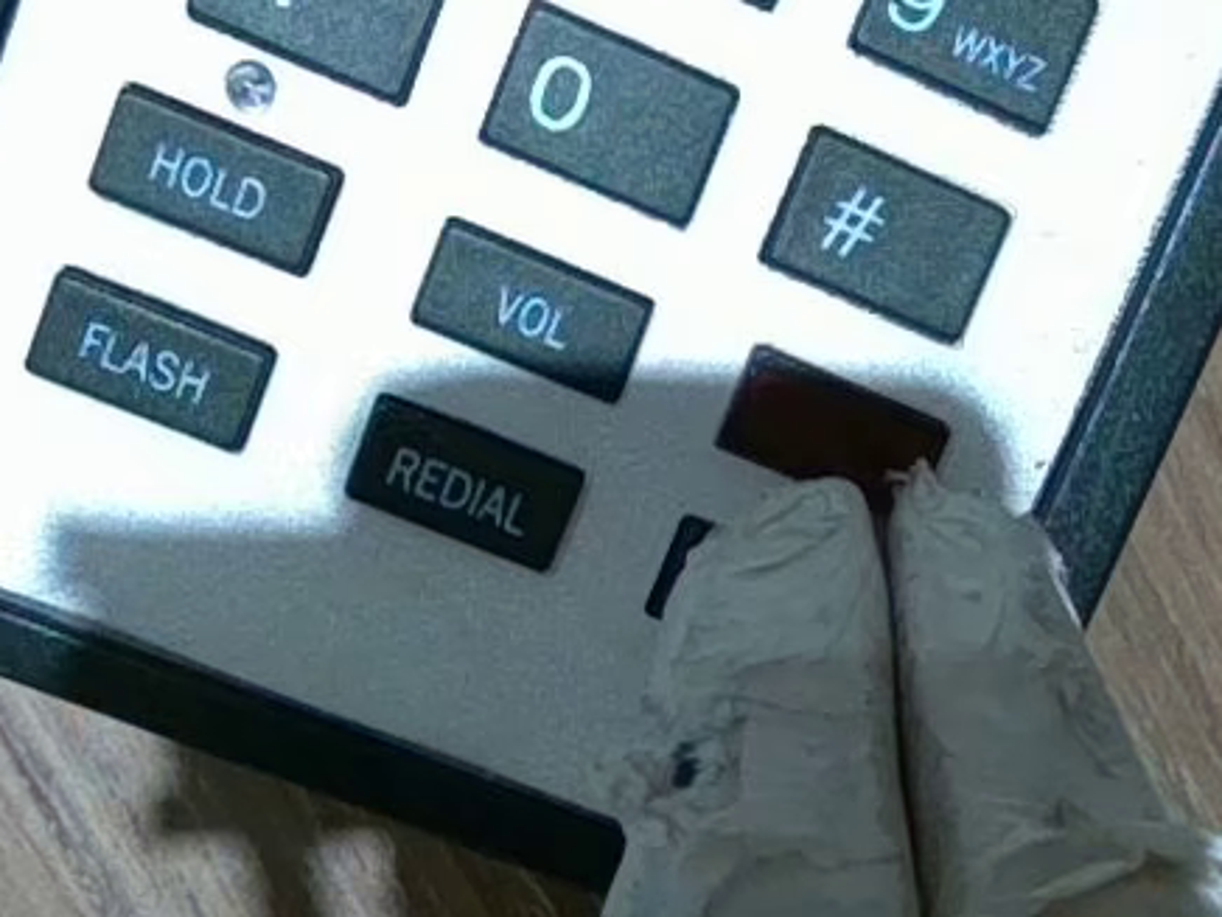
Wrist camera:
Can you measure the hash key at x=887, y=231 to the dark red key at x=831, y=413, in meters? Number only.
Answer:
0.013
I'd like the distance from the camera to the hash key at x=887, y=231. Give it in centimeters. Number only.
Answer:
12.1
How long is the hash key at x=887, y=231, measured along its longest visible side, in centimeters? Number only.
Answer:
1.5
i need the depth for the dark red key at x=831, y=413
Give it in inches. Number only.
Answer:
4.9
